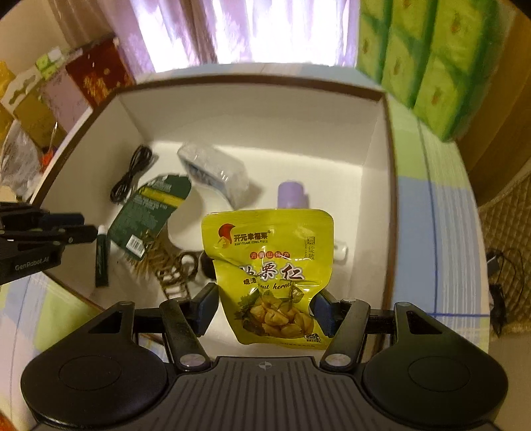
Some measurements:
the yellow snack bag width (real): 2.6 inches
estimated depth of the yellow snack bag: 5.5 inches
